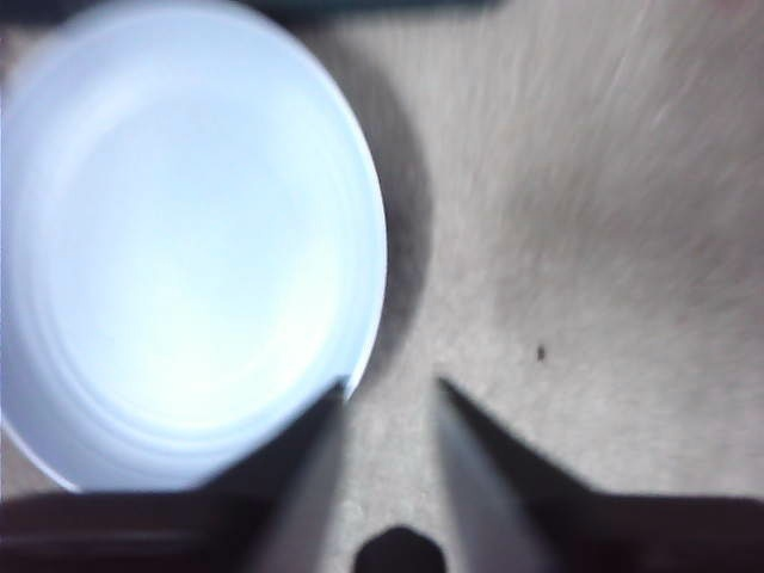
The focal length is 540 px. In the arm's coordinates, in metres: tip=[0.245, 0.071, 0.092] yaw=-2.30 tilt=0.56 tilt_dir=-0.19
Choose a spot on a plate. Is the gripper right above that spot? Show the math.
Plate: pixel (180, 239)
Spot straight below the gripper: (457, 387)
Gap right in the image ≈ -0.119 m
Gap up in the image ≈ 0.058 m
Image right, in the arm's axes = (cos(yaw), sin(yaw)) = (cos(-2.30), sin(-2.30)) = (-0.666, -0.746)
Image up, in the arm's axes = (-sin(yaw), cos(yaw)) = (0.746, -0.666)
Move = gap right × image right + gap up × image up = -0.119 × (-0.666, -0.746) + 0.058 × (0.746, -0.666) = (0.123, 0.050) m
New position = tip + move = (0.245, 0.071) + (0.123, 0.050) = (0.368, 0.121) m
Length of the move = √(0.123² + 0.050²) = 0.133 m
Lined up (within 0.02 m)? 0.133 ≥ 0.02, so no
